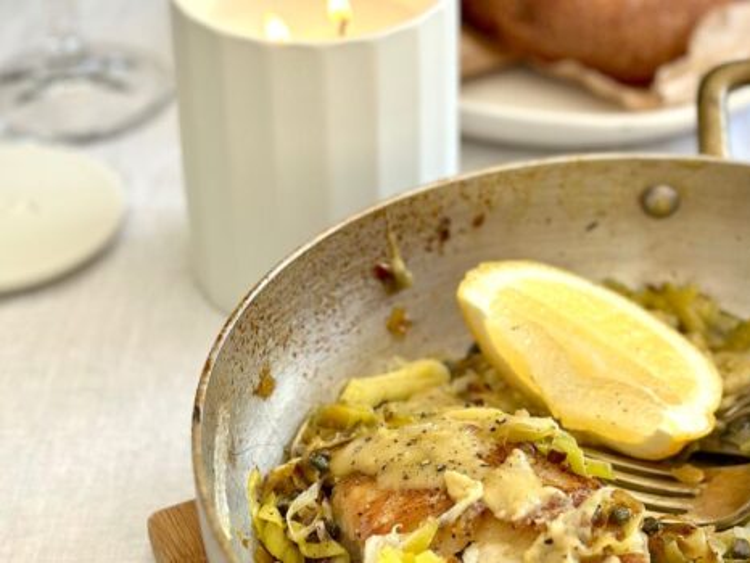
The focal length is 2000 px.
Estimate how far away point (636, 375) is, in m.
0.547
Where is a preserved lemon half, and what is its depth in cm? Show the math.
Position in the image: (589, 357)
Edges: (464, 280), (712, 428)
Size in pixels = √((712 - 464)² + (428 - 280)²) = 289 px
True size ≈ 8.0 cm
Distance from the camera = focal length · true size / size in pixels = 2000 · 8.0 / 289 = 55.4 cm
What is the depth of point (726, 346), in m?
0.597
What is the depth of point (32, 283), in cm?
64.3
